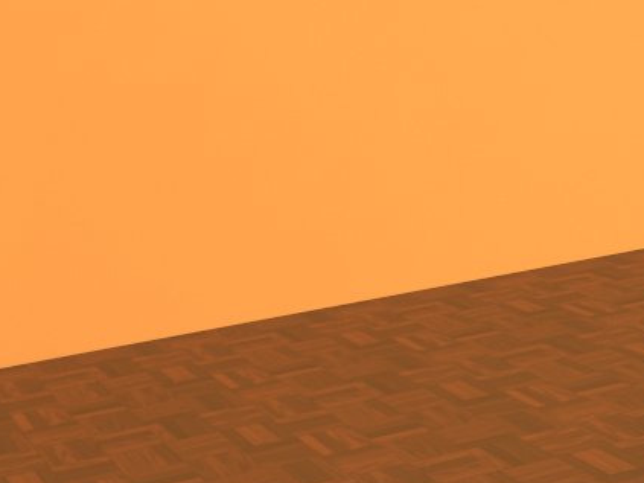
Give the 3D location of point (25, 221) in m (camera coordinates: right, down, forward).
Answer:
(-0.64, -0.04, 2.90)

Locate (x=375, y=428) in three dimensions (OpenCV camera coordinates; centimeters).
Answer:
(9, 33, 244)

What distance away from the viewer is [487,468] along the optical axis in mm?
2238

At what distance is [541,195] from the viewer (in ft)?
11.4

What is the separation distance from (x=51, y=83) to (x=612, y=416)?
1331 millimetres

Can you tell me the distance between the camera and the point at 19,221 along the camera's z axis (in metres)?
2.90

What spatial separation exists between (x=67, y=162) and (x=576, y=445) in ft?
4.10

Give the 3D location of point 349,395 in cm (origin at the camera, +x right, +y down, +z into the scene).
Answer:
(5, 29, 262)

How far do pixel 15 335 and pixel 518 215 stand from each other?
1291mm

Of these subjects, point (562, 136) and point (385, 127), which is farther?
point (562, 136)

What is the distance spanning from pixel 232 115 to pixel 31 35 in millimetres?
503

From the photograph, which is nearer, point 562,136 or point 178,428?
point 178,428

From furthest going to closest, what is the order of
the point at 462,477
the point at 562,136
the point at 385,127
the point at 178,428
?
the point at 562,136 > the point at 385,127 > the point at 178,428 > the point at 462,477

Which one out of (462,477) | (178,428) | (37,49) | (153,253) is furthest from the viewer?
(153,253)

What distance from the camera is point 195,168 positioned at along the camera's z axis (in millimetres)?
3052

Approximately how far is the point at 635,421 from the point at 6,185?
136 centimetres

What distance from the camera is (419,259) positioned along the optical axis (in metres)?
3.34

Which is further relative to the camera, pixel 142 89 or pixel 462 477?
pixel 142 89

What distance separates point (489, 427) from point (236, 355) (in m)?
0.69

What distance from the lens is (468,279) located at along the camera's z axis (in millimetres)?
3412

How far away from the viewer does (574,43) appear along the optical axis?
11.3 feet

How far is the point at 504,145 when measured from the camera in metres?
3.40

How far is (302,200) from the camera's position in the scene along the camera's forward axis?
3.18 metres
